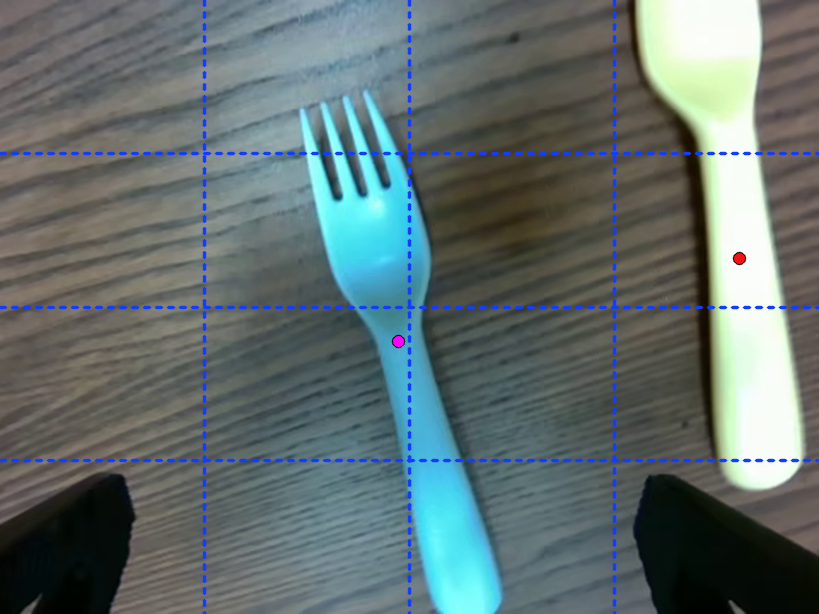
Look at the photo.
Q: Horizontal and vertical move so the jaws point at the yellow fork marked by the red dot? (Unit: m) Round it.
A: Right 0.09 m and up 0.03 m.
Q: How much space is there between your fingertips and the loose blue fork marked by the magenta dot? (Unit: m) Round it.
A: 0.05 m.
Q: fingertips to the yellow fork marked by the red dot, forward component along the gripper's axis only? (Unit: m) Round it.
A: 0.05 m.
